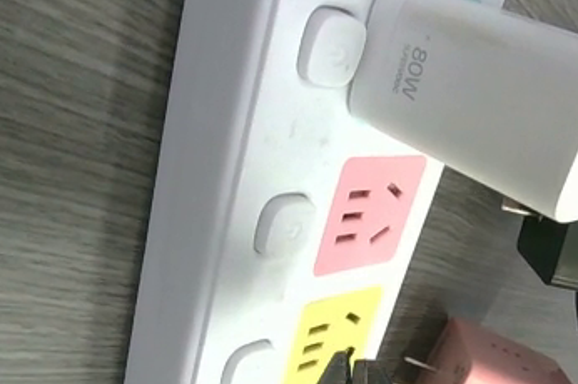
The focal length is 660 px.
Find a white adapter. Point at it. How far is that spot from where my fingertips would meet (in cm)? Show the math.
Where the fingertips would meet: at (354, 361), depth ~ 14.9 cm
White adapter: at (562, 119), depth ~ 11.3 cm
Ahead = object depth - fingertip depth = 11.3 - 14.9 = -3.6 cm
Right of the fingertips ~ 3.7 cm
Down from the fingertips ~ -4.6 cm
Total distance = sqrt(ahead**2 + right**2 + down**2) = sqrt((-3.6)**2 + 3.7**2 + (-4.6)**2) = 6.9 cm
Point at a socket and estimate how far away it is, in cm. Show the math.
Location: (376, 189)
Opposite edges: (354, 267), (386, 157)
Span in pixels = sqrt((386 - 354)**2 + (267 - 157)**2) = 115 px
True span ~ 3.2 cm
Distance = focal length * true span / span in pixels = 660 * 3.2 / 115 = 18.4 cm
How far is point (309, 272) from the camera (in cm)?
16.9
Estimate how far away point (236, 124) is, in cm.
13.1
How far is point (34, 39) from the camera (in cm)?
12.2
